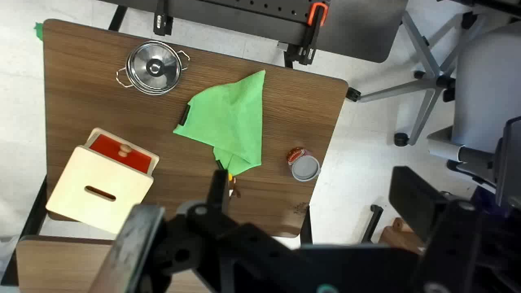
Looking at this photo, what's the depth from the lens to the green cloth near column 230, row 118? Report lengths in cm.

Roughly 62.3 cm

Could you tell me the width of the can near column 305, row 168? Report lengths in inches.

Roughly 2.6 in

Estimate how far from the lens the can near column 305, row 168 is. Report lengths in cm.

Roughly 68.7 cm

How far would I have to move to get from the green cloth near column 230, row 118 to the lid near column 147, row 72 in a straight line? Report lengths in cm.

Roughly 18.1 cm

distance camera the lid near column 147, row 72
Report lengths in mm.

Roughly 560 mm

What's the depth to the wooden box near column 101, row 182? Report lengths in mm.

Roughly 562 mm

